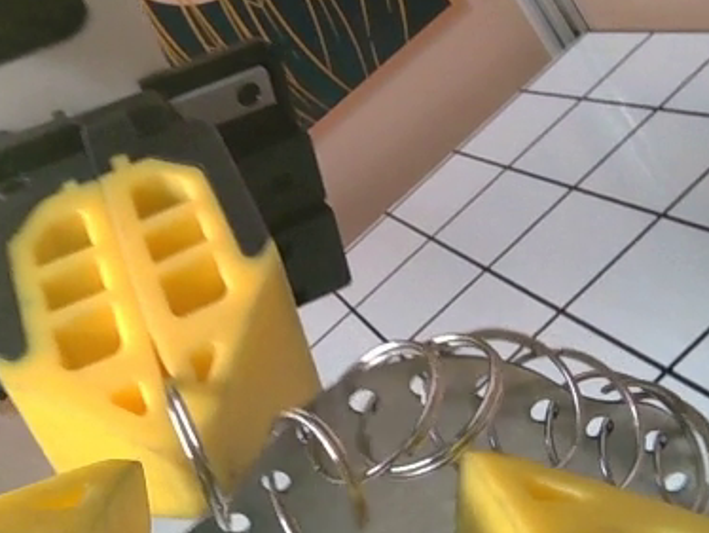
Measured point to point, the surface at (598, 511) and the surface at (59, 16) are 5 inches apart.
Measured point to point, the surface at (59, 435) and the surface at (36, 296) are 1 inch apart.
The surface at (143, 503) sits 4 inches from the camera.
Seen from the camera, the surface at (256, 296) lies at a depth of 5 inches.
The surface at (59, 16) lies at roughly 6 inches from the camera.
Between the surface at (598, 511) and the surface at (36, 296), the object deeper in the scene is the surface at (36, 296).
The camera is separated from the surface at (273, 511) by 5 inches.
